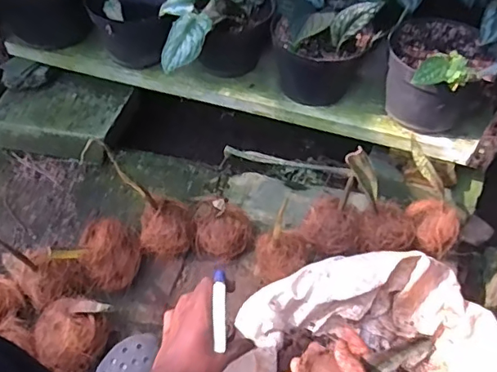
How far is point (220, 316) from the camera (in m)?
0.613
